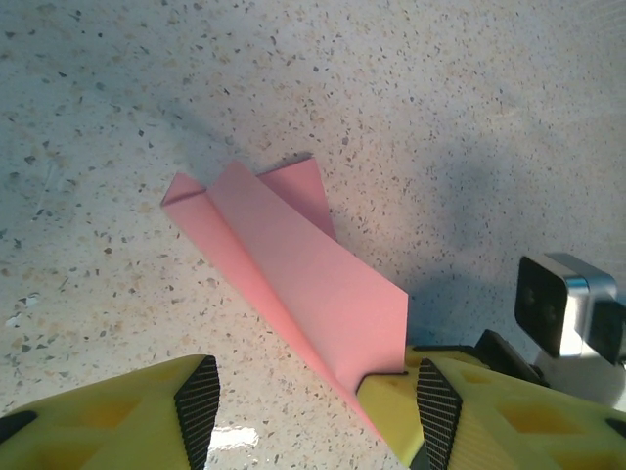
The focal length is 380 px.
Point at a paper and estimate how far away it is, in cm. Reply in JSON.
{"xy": [264, 229], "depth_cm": 16.6}
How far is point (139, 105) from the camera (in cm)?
14.3
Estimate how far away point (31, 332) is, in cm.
12.6
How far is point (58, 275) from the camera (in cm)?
13.0
